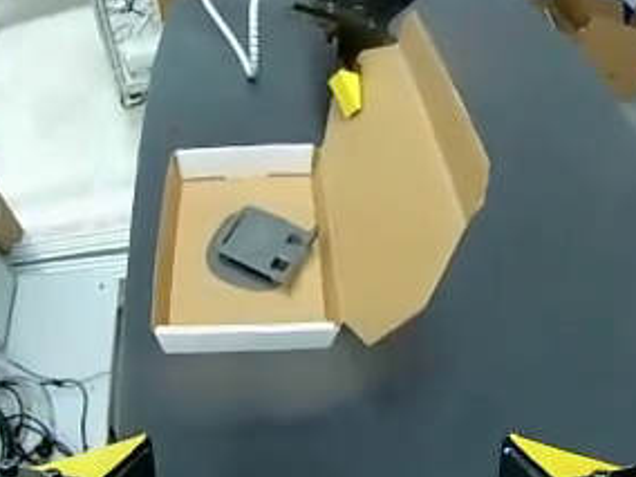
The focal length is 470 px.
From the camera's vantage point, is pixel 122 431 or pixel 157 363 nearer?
pixel 122 431

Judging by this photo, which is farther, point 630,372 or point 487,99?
point 487,99

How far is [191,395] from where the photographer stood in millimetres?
356

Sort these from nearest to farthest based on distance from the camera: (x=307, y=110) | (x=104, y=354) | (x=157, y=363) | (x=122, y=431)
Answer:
(x=122, y=431) < (x=157, y=363) < (x=307, y=110) < (x=104, y=354)

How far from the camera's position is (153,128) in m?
0.532

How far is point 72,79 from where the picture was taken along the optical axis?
1852 mm

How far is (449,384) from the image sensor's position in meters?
0.370

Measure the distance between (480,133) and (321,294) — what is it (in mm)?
302

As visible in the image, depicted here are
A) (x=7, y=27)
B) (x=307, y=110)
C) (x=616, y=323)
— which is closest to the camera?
(x=616, y=323)

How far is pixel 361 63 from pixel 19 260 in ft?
4.182

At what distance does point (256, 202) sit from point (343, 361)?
18.4 cm

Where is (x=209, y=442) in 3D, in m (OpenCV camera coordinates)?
(-0.085, 0.156, 0.334)

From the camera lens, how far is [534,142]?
55.2cm

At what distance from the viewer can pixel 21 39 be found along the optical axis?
213.7 cm

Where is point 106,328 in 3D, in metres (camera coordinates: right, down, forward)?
(-0.537, 0.216, 1.094)

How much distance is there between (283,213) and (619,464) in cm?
40.3

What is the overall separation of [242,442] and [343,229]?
0.191 m

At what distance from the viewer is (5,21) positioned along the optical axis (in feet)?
7.556

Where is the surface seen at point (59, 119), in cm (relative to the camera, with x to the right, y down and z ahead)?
(-105.5, -50.6, 168.8)

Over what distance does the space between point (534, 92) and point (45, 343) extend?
1.206 m

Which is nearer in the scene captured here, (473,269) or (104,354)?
(473,269)

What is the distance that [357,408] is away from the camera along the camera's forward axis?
35.6 centimetres

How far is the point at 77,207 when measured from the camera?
1417 millimetres
